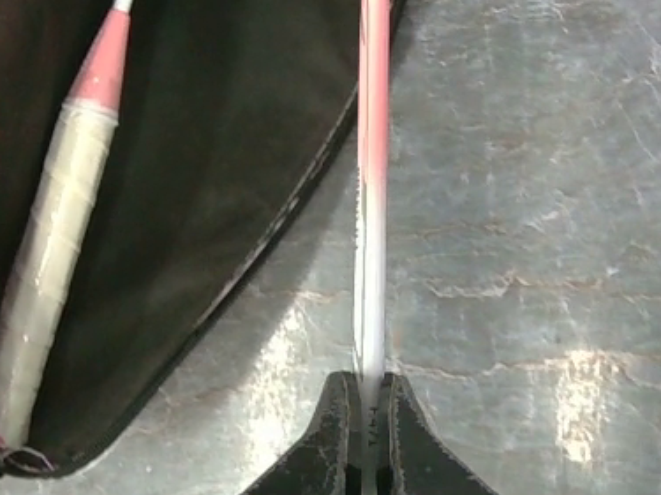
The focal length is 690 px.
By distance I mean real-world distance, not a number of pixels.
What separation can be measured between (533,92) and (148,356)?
0.729 feet

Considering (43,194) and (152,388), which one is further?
(152,388)

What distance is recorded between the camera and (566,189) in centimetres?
32.1

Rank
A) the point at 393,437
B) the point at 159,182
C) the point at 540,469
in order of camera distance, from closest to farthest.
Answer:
the point at 393,437, the point at 540,469, the point at 159,182

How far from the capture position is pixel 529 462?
314mm

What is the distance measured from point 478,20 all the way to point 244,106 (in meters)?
0.123

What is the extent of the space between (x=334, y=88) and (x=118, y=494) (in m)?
0.240

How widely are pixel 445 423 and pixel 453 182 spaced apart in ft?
0.385

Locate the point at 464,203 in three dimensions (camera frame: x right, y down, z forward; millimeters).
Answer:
(65, -21, 333)

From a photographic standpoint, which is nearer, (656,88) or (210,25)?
(656,88)

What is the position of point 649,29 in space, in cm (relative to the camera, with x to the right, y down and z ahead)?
(15.0, -10.2, 31.8)

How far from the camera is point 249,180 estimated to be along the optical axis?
0.349m

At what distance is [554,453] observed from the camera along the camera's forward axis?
12.26 inches

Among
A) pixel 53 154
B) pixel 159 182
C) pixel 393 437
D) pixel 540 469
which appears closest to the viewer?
pixel 393 437

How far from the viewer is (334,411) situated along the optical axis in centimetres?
11.7

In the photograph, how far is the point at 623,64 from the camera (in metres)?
0.320

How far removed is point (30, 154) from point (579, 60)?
0.806 ft

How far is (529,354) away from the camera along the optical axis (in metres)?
0.319

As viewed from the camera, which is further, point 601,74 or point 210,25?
point 210,25

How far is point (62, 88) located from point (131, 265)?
0.286 ft

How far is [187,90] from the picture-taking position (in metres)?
0.346

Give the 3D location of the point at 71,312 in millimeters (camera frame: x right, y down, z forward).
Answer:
(-119, 30, 325)

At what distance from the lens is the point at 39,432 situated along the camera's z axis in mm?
305
